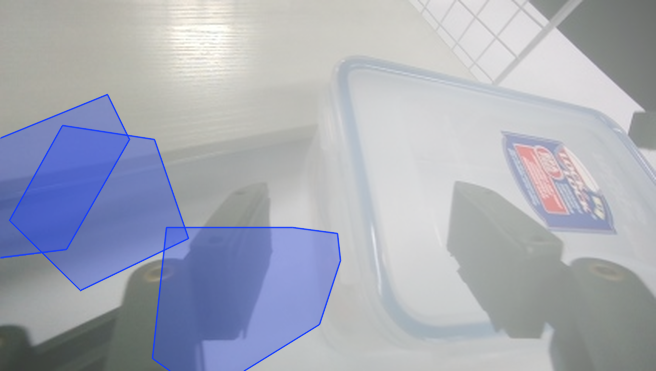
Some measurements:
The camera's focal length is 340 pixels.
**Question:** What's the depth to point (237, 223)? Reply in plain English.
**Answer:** The scene depth at point (237, 223) is 7.7 cm.

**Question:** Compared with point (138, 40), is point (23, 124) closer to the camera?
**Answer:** yes

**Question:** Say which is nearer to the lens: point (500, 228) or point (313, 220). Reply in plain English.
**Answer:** Of point (500, 228) and point (313, 220), the shallower in depth is point (500, 228).

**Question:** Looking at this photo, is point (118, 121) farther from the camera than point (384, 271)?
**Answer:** yes

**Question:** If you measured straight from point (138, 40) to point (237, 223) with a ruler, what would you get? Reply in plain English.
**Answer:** The distance of point (138, 40) from point (237, 223) is about 16.2 cm.

